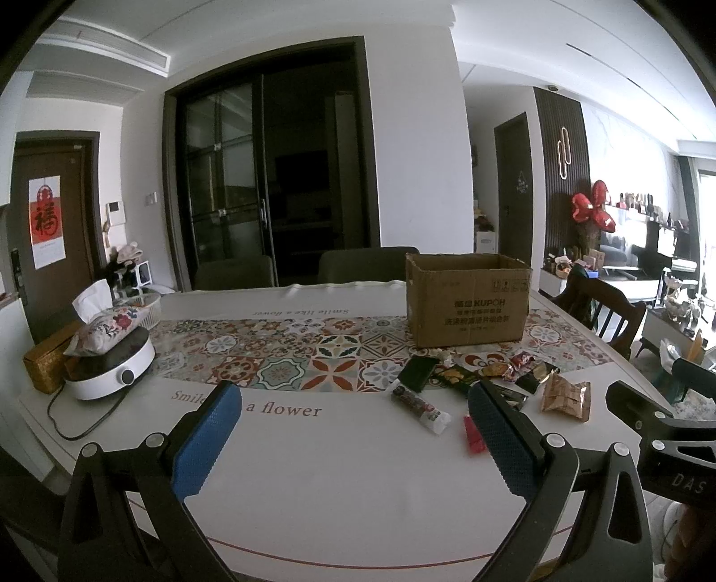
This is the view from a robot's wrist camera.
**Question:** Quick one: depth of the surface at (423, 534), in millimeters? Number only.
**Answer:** 182

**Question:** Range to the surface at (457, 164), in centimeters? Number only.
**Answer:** 143.8

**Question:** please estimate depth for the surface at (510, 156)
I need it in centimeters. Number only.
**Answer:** 267.3

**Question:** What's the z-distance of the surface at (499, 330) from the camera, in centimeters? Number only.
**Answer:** 47.9

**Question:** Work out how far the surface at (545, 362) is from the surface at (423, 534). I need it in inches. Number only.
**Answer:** 14.0

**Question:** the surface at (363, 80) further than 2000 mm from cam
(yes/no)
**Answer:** no

